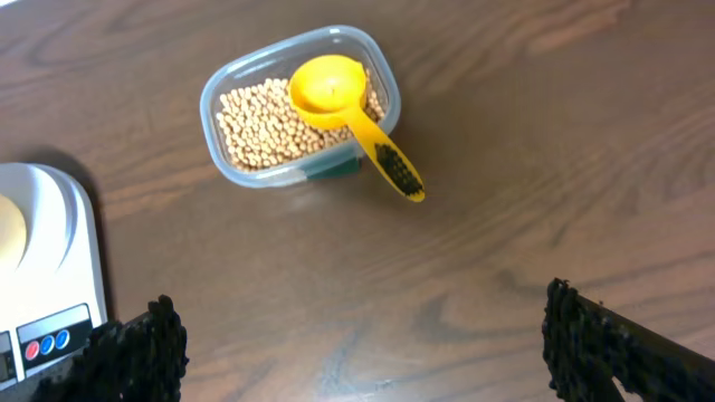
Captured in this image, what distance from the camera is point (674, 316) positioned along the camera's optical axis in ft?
0.942

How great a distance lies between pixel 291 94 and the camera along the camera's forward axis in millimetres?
302

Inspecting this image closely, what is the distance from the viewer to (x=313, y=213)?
1.123 ft

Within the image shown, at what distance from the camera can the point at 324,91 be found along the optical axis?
12.34 inches

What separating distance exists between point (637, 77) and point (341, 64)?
0.292 meters

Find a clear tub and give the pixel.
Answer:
(268, 178)

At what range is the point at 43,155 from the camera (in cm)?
39.1

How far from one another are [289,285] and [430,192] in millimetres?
154

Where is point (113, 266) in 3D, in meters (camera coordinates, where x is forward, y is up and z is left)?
(0.347, -0.065, 0.232)

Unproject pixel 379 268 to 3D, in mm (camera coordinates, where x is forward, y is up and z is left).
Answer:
(322, -62, -22)

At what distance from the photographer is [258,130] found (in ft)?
1.049

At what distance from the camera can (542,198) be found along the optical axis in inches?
12.83

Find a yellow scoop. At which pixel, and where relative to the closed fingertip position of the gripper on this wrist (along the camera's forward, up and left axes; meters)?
(358, 123), offset (0.184, 0.093, -0.003)

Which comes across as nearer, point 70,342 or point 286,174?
point 286,174

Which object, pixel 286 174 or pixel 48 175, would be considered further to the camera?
pixel 48 175

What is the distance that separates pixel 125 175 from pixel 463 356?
36.8cm

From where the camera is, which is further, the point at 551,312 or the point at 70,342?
the point at 70,342

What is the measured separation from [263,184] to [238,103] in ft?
0.292

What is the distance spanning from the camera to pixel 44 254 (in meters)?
0.318
